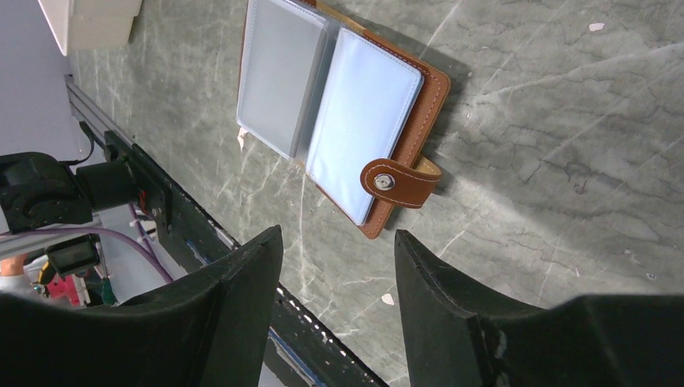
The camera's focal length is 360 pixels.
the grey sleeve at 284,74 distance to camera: 8.5 inches
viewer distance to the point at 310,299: 11.9 inches
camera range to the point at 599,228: 5.5 inches
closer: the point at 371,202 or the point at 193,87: the point at 371,202
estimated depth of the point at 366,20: 7.4 inches
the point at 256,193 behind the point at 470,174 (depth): 5.5 inches
